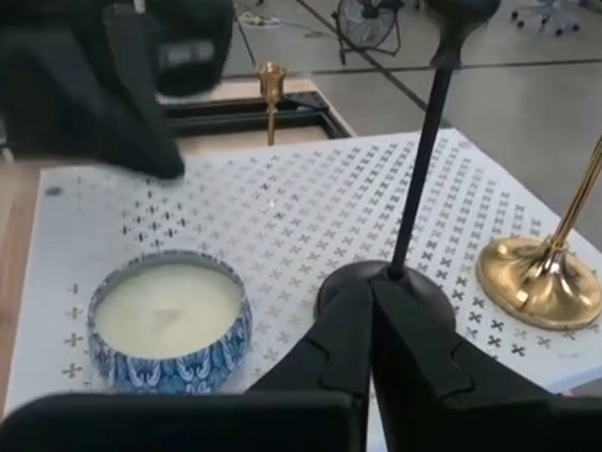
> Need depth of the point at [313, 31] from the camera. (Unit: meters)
3.608
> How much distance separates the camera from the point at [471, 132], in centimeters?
250.6
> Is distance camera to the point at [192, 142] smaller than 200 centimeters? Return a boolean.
true
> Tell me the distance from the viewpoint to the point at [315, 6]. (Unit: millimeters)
3909
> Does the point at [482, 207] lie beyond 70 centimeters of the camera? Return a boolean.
false
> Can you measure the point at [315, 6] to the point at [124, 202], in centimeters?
406.2
